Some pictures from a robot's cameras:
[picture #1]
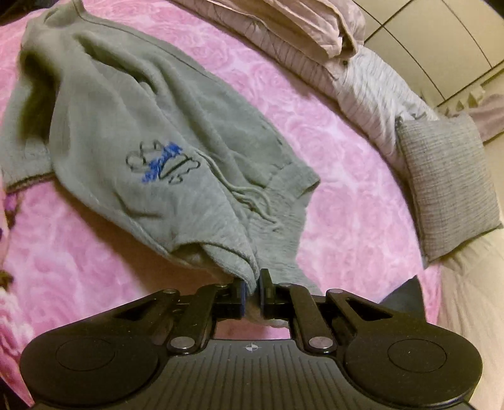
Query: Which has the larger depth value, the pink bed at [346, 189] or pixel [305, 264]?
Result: The more distant is the pink bed at [346, 189].
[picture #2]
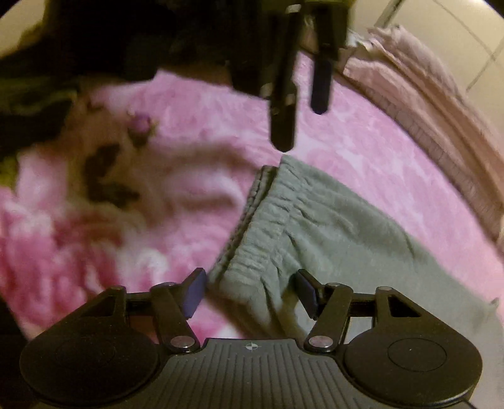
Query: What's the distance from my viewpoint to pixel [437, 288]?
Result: The camera is 21.6 cm from pixel [437, 288].
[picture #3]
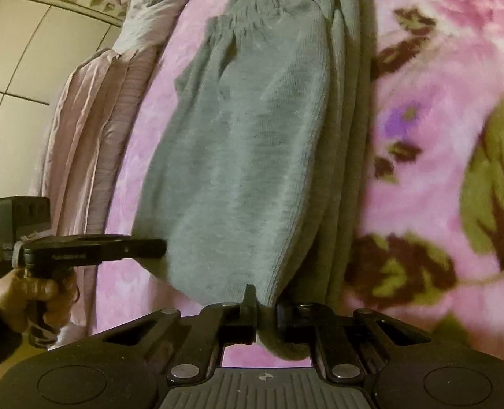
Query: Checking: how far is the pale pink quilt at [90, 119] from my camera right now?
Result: The camera is 55.2 cm from the pale pink quilt at [90, 119].
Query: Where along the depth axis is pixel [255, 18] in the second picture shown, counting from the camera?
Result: About 7.8 cm from the camera.
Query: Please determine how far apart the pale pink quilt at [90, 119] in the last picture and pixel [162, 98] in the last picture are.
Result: About 21.4 cm.
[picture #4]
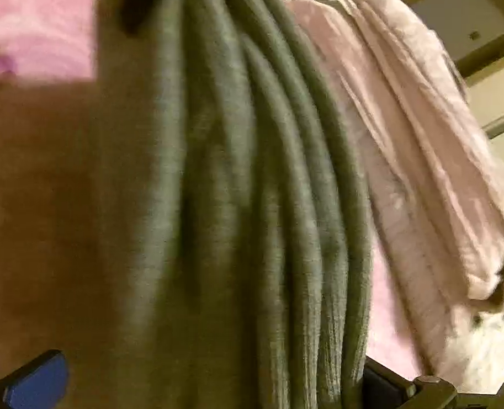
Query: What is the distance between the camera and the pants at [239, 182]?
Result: 12.9 cm.
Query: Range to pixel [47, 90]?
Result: Roughly 23.9 cm.
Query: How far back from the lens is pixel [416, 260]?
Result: 57.6 cm or so.
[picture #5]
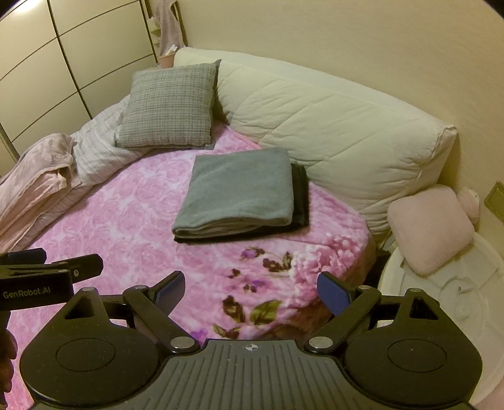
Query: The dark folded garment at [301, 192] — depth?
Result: Somewhere near 56.8 cm.
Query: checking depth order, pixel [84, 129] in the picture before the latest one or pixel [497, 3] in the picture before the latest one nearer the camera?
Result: Pixel [84, 129] in the picture before the latest one, I think.
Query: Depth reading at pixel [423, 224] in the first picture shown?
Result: Roughly 48.0 cm from the viewpoint.
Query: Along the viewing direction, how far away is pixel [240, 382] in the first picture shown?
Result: I'd say 4.4 cm.
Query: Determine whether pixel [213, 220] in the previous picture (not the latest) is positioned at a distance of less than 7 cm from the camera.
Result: no
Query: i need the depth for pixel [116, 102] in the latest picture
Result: Roughly 155.9 cm from the viewpoint.
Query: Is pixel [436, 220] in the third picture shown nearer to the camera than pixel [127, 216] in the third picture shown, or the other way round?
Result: Pixel [436, 220] in the third picture shown is nearer the lens.
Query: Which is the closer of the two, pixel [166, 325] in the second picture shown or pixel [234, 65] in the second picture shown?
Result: Looks like pixel [166, 325] in the second picture shown.
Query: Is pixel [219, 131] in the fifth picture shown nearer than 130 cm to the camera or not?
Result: yes
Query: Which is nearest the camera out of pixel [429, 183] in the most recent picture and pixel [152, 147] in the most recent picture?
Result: Pixel [429, 183] in the most recent picture is closer.
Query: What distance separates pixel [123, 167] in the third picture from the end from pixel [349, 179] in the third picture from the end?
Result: Somewhere around 58.3 cm.
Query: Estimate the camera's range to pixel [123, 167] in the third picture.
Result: Its depth is about 59.8 cm.
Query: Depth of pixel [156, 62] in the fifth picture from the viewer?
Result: The depth is 158.2 cm.
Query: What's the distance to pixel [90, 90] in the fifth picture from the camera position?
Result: It's roughly 137.1 cm from the lens.
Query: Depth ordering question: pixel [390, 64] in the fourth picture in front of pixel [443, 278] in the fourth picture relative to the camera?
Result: no
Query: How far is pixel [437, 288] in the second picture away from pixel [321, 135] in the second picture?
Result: Roughly 26.2 cm in a straight line.
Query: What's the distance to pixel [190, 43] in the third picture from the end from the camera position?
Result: About 47.9 cm.
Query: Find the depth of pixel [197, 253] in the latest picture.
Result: About 54.9 cm.
